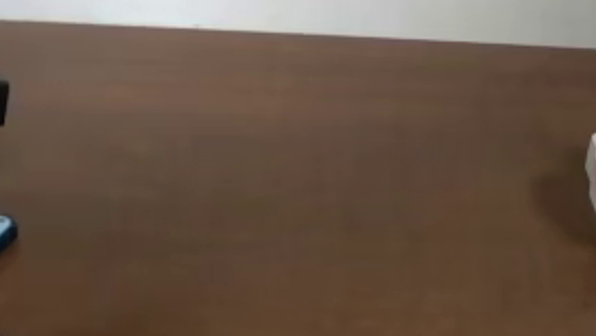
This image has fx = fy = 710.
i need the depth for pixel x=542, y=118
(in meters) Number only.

0.495

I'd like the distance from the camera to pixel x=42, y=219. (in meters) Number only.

0.405

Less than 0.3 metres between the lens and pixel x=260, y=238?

No

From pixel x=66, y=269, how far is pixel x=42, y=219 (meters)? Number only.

0.048

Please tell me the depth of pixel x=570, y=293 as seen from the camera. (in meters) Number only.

0.348

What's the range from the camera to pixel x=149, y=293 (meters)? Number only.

0.355

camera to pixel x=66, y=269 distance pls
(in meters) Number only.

0.371

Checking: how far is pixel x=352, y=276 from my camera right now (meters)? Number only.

0.362

